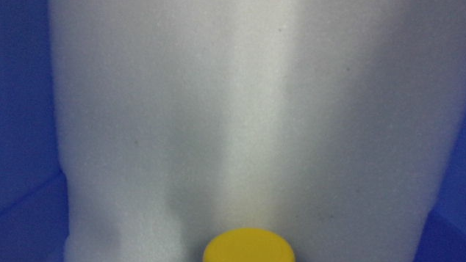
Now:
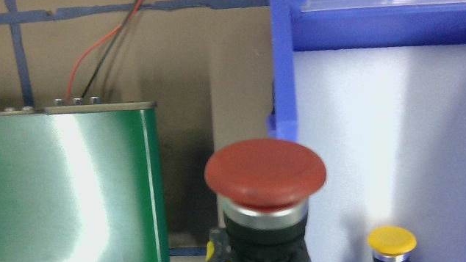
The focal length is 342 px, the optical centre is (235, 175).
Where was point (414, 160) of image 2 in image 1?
[316, 102]
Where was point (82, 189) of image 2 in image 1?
out of view
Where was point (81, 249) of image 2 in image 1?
out of view
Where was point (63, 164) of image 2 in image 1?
out of view
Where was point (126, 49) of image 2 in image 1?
out of view
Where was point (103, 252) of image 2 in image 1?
out of view
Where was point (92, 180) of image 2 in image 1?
out of view
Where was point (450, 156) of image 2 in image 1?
[388, 104]
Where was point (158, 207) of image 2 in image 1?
out of view
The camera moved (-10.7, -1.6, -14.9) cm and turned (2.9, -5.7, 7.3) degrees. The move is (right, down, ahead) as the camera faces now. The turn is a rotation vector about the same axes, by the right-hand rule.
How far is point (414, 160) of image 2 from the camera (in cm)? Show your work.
In image 1: (316, 102)
Lens distortion: small
Corrected for the turn = (316, 102) rotated by (-2.9, 5.7, -7.3) degrees = (343, 106)
Disparity in x = 343 − 414 = -71 px
Pixels from centre = 343 − 235 = 108 px
Depth = (focal length × move right − pixels from centre × move ahead) / disparity = (342 × (-10.7) − 108 × (-14.9)) / (-71) = (-3659.4 − (-1609.2)) / (-71) = -2050.2 / (-71) = 28.9 cm
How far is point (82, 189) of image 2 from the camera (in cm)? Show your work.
In image 1: out of view, so can't triangulate
Estimated depth ≈ 27.7 cm
